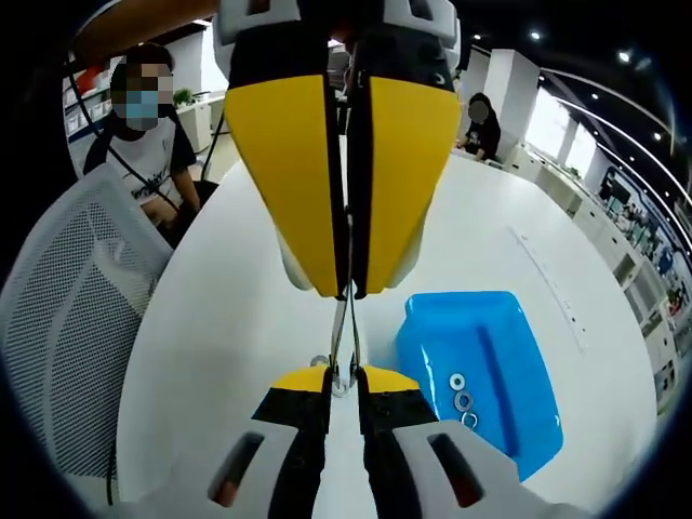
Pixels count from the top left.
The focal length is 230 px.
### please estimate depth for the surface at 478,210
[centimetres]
40.6 centimetres

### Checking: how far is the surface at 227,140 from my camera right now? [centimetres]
277.8 centimetres

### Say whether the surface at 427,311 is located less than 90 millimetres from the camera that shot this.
Nope

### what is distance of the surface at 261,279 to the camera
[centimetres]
22.5 centimetres

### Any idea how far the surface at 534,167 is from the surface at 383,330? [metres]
3.236 metres

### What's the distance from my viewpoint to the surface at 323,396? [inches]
3.0 inches

